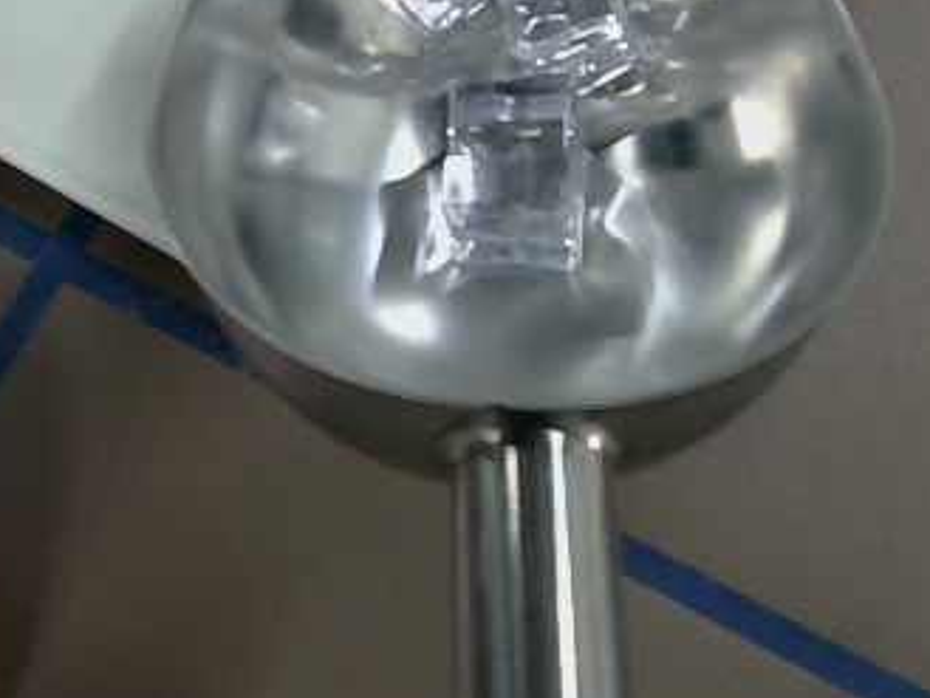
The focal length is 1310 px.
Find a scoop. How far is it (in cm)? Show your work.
Position in the image: (736, 179)
Opposite edges: (289, 399), (889, 141)
Apparent size = √((889 − 289)² + (399 − 141)²) = 653 px
True size ≈ 8.4 cm
Depth = focal length × true size ÷ apparent size = 1310 × 8.4 ÷ 653 = 16.9 cm
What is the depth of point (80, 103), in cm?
37.4
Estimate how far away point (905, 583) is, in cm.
33.4
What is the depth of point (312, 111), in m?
0.176
